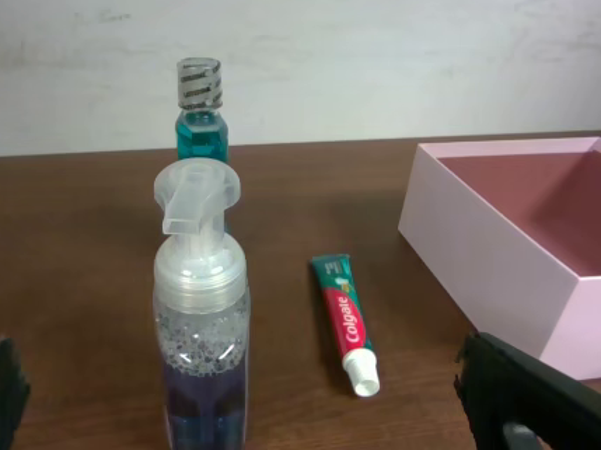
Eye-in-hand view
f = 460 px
Horizontally in the photo, is the path from the toothpaste tube to the bottle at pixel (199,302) to the right or to the left?
left
To end up at the toothpaste tube, does the bottle have to move farther from the camera or closer to it?
farther
